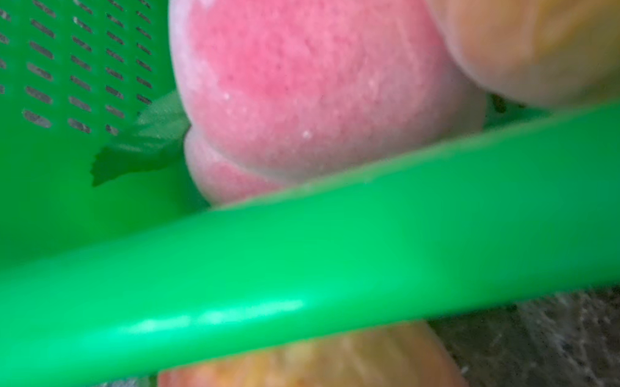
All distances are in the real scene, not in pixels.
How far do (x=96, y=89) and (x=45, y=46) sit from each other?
1.7 centimetres

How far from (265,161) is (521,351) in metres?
0.092

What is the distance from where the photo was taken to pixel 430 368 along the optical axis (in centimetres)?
7.6

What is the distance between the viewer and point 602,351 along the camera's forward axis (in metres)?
0.110

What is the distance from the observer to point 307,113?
0.245ft

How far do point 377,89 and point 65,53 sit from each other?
0.337 ft

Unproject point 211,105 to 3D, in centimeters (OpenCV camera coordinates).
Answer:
(-1.8, -1.5, 7.8)

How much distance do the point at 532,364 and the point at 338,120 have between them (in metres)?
0.091

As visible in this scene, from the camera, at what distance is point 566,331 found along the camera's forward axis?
114mm

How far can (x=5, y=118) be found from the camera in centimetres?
10.5

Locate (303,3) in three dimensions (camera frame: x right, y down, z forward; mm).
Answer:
(-1, -31, 73)

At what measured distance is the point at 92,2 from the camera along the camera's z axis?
144 mm

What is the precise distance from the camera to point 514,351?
0.380 ft

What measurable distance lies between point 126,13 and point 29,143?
71mm

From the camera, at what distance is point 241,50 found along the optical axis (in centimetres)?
7.5

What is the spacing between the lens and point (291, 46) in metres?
0.073

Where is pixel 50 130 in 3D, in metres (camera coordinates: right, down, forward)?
(-0.070, -0.016, 0.114)
